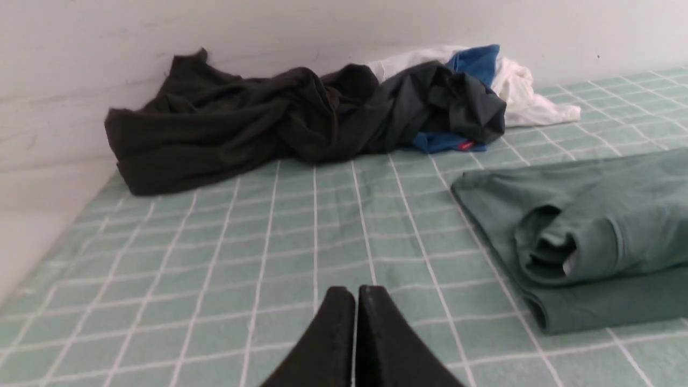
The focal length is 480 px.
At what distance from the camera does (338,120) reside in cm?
61.4

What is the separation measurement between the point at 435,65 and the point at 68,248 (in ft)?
1.577

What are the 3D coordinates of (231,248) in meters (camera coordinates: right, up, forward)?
(-0.111, -0.047, 0.469)

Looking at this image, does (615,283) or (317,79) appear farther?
(317,79)

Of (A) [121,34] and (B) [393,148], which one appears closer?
(B) [393,148]

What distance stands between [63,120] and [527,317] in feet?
2.544

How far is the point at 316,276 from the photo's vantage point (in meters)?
0.410

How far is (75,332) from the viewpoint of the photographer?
388mm

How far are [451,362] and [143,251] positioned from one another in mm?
324

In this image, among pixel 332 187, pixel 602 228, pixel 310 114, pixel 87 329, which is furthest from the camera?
pixel 310 114

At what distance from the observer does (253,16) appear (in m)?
0.723

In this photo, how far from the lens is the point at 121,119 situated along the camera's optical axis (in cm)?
59.7

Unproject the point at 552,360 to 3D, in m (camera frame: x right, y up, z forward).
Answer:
(0.127, -0.099, 0.301)

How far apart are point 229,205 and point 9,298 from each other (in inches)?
8.74

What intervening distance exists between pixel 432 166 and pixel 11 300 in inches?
17.50

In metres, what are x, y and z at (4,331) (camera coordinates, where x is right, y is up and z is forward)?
(-0.282, -0.109, 0.400)

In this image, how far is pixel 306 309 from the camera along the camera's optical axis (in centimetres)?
37.4

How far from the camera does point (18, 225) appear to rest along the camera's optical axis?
0.623 meters

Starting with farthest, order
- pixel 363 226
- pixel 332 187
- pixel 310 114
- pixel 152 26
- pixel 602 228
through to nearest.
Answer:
pixel 152 26 → pixel 310 114 → pixel 332 187 → pixel 363 226 → pixel 602 228

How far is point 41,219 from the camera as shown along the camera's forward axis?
2.068 ft

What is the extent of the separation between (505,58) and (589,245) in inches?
18.63

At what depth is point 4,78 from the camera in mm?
756

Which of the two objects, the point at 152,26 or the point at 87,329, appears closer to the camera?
the point at 87,329
